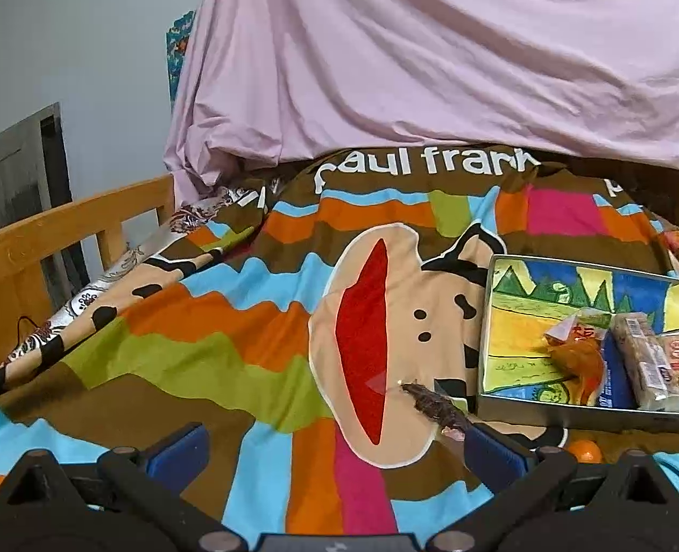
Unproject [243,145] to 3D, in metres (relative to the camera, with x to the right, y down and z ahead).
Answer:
(-0.183, -0.258, 0.735)

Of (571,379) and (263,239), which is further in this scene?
(263,239)

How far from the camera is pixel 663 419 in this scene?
0.24 m

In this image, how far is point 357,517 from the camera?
0.674 feet

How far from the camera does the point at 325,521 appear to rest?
205mm

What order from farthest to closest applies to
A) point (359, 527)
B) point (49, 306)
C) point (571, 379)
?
point (49, 306) → point (571, 379) → point (359, 527)

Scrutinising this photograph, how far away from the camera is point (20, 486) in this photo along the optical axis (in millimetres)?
59

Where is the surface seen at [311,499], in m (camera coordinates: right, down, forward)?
(-0.018, 0.139, 0.222)

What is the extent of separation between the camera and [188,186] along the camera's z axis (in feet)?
2.44

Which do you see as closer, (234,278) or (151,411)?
(151,411)

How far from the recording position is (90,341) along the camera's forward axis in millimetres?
291

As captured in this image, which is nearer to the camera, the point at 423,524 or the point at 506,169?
the point at 423,524

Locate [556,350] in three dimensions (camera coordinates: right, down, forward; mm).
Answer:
(216, 68, 349)

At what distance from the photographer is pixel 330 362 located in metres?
0.36

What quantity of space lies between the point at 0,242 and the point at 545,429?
22.90 inches

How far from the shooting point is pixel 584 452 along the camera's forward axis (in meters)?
0.24

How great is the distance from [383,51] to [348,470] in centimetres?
76.7

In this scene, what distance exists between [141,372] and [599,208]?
0.65 m

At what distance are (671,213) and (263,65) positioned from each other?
3.167 feet

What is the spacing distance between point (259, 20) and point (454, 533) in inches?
39.31

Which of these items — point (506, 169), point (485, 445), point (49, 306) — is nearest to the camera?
point (485, 445)

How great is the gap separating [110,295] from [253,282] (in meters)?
0.17

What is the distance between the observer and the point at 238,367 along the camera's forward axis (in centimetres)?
33.0
